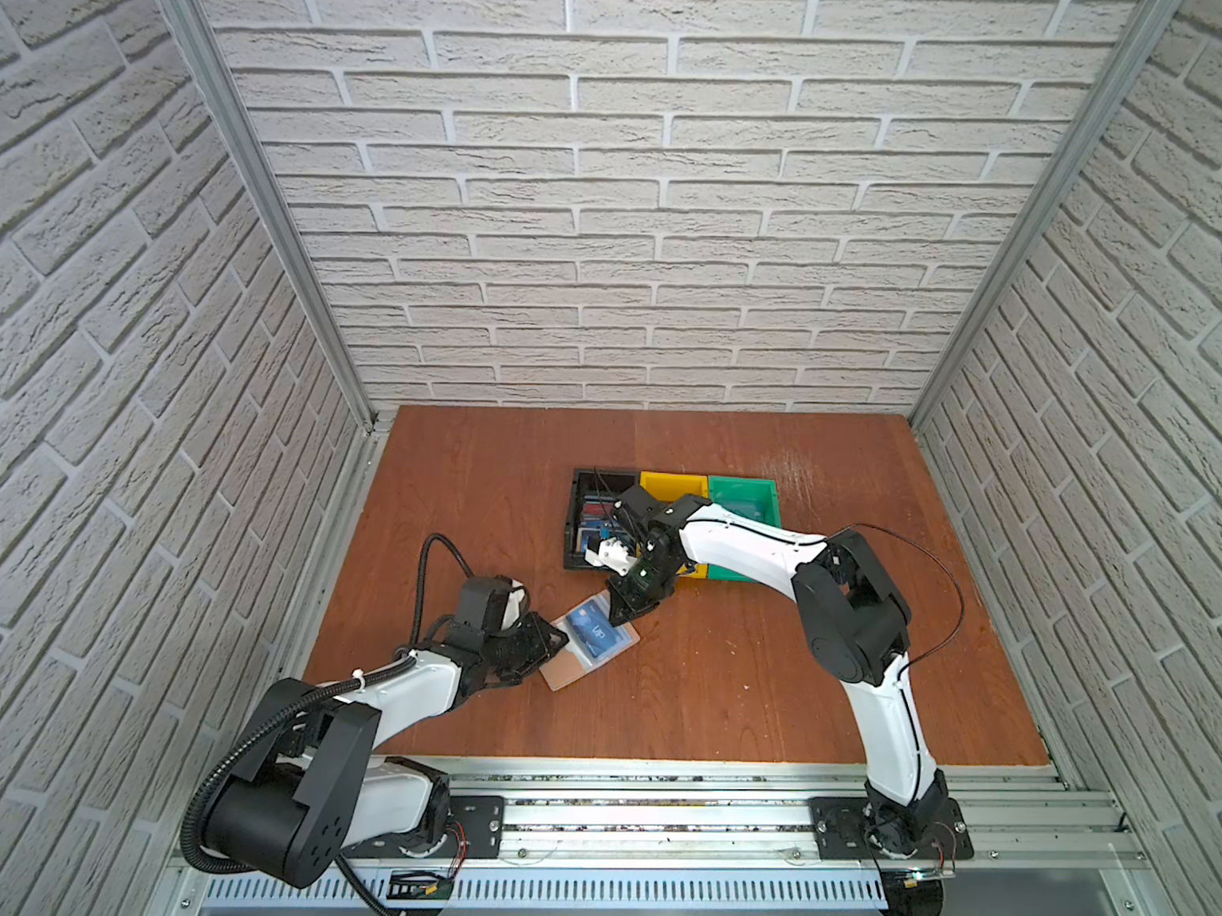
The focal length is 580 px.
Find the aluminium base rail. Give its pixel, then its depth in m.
(568, 822), 0.771 m
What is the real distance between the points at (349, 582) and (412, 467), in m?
0.26
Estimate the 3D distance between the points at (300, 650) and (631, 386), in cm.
77.8
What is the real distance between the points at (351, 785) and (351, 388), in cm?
90.6
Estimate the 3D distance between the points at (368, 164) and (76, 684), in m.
0.77
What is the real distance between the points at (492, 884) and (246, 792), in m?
0.41
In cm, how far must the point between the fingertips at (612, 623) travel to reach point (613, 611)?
2.8
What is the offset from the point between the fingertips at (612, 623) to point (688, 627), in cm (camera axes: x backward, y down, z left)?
-2.8, 1.5, -12.4
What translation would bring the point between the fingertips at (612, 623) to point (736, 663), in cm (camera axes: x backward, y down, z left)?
0.7, 6.2, -19.5
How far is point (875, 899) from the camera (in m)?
0.72
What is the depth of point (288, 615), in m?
0.99
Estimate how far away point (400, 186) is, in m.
0.91
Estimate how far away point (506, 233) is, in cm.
97.0
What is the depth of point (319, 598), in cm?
98.7
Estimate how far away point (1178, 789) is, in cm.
69.6
